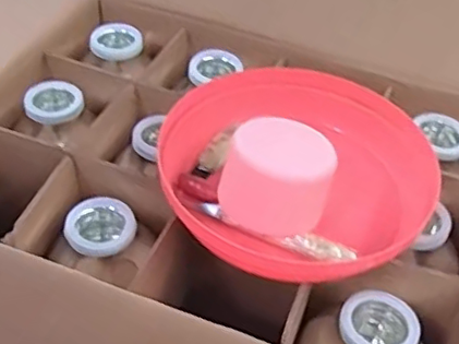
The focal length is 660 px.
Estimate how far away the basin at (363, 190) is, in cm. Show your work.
Edge pixels: (158, 174), (441, 174)
Actual size ≈ 23.9 cm
Size in pixels = 441 - 158 = 283 px
Distance from the camera = focal length · actual size / size in pixels = 660 · 23.9 / 283 = 55.7 cm
